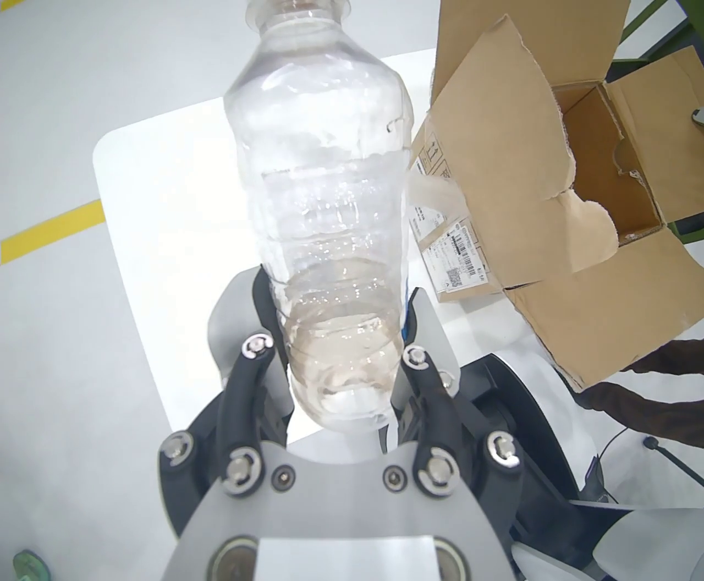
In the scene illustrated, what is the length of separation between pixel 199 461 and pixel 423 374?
68 mm

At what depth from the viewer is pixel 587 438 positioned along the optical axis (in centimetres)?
74.3

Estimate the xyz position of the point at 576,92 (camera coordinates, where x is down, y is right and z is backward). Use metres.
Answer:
(-0.272, 0.315, -0.322)

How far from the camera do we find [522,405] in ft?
2.542

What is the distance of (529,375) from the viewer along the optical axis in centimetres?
77.7

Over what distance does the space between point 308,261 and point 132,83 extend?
159.5 centimetres

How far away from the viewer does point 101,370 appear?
92.8cm

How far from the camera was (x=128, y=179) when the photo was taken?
0.421m

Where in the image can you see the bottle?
(324,209)

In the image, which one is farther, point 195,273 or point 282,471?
point 195,273

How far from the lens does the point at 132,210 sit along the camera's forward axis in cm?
41.6

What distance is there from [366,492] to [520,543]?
3.132 ft

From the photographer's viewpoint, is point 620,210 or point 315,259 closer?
point 315,259

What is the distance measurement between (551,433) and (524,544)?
29.8cm

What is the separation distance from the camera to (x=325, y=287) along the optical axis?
0.326 feet

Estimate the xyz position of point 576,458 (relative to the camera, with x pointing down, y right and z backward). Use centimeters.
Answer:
(48.8, 68.9, -72.0)

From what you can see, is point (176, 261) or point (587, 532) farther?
point (587, 532)

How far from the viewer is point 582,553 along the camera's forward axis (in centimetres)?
56.6
